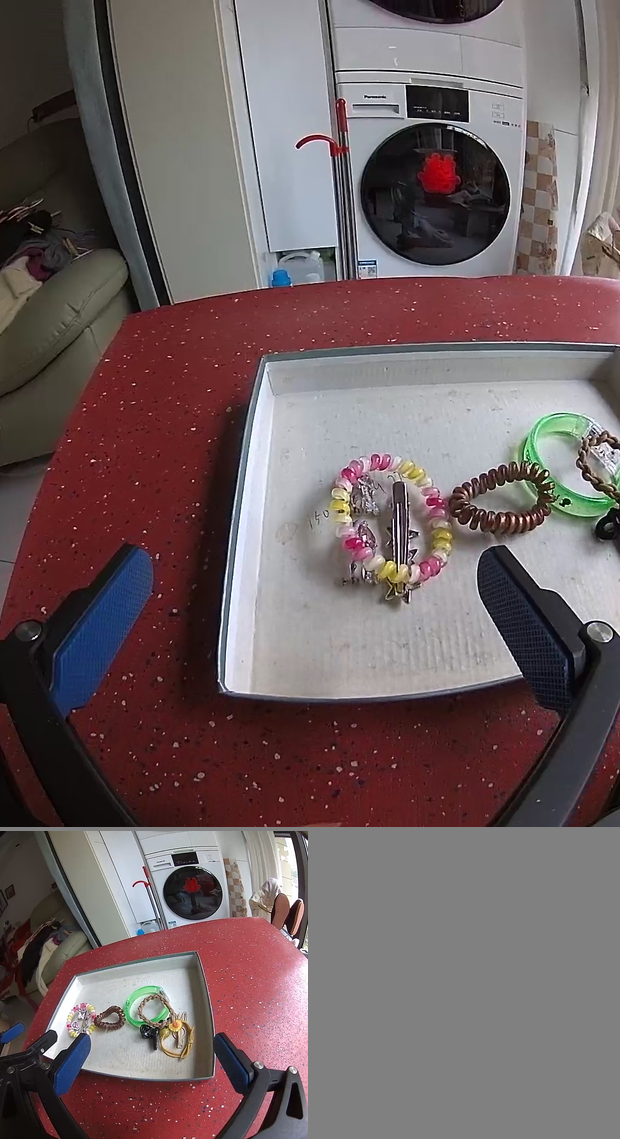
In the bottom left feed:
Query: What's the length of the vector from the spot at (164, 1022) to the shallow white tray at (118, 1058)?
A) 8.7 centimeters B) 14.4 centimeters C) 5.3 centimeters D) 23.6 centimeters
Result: A)
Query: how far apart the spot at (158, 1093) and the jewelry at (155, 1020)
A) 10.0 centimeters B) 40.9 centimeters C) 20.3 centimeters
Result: A)
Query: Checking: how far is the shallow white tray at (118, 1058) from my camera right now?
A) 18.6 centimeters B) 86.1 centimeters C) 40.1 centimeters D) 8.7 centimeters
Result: A)
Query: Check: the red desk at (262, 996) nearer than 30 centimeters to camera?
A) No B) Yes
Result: B)
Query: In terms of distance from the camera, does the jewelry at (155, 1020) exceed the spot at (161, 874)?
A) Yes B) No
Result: B)
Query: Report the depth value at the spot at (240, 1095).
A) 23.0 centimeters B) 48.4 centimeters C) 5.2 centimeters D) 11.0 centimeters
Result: D)
